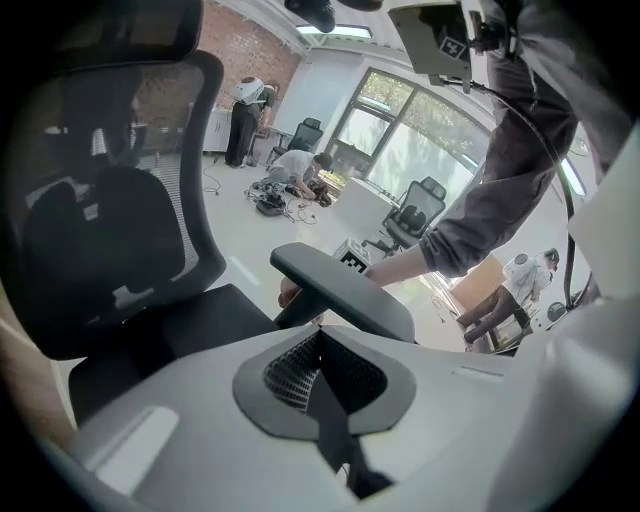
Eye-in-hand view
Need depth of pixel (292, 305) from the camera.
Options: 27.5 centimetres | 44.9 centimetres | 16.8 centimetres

27.5 centimetres

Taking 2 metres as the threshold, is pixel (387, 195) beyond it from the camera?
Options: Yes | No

Yes

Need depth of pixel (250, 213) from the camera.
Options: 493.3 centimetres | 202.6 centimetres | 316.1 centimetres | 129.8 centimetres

129.8 centimetres

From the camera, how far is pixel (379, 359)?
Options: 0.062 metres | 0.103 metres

0.062 metres

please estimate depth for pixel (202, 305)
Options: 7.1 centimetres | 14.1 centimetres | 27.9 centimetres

27.9 centimetres

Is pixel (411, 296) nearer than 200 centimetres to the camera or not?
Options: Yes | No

Yes

